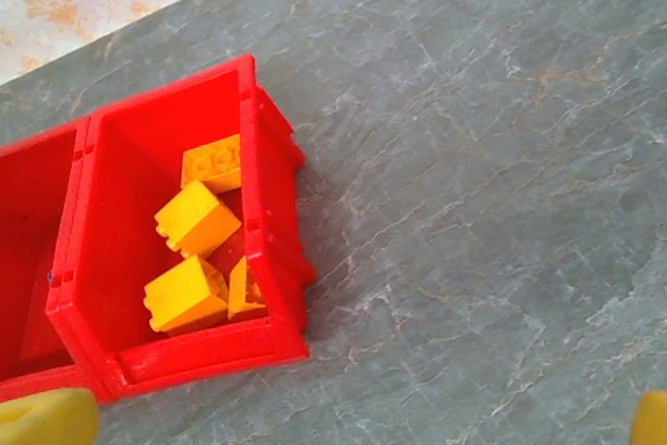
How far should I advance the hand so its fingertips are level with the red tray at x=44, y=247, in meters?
0.297

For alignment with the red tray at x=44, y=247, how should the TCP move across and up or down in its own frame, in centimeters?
left: 25.6, down: 13.3

